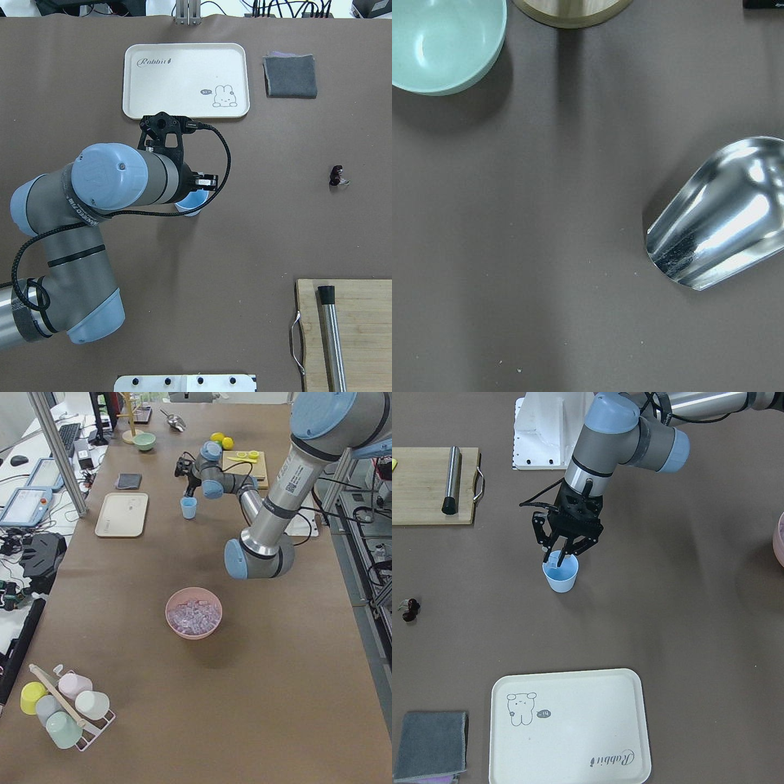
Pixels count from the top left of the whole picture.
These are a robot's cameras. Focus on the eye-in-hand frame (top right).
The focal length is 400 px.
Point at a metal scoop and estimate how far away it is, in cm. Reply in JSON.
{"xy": [731, 212], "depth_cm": 34.7}
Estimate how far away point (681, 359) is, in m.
0.365
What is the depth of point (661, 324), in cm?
36.8
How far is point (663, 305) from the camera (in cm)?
36.9
